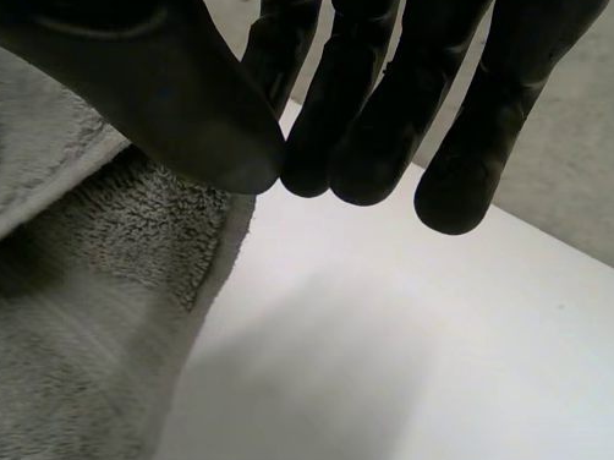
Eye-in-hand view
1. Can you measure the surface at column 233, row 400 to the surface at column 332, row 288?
12.2cm.
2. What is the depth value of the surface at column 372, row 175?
11.2cm.
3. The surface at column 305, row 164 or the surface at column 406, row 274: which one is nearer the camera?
The surface at column 305, row 164.
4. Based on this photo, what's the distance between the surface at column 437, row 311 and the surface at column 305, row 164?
24.9cm.
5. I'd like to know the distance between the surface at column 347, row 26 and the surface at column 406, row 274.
26.7cm.
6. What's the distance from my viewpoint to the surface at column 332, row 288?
32.9cm.
